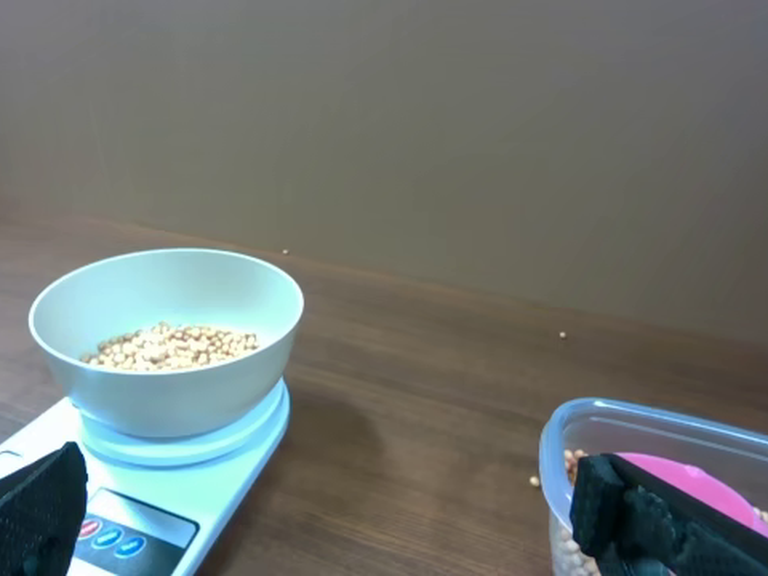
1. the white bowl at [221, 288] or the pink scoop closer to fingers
pink scoop
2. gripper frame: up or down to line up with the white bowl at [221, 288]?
down
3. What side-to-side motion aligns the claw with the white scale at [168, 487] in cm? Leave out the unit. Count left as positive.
+10
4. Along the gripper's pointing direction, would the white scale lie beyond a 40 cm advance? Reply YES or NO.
NO.
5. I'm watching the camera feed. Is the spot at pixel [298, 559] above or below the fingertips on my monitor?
Below.
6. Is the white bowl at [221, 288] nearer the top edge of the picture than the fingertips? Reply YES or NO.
YES.
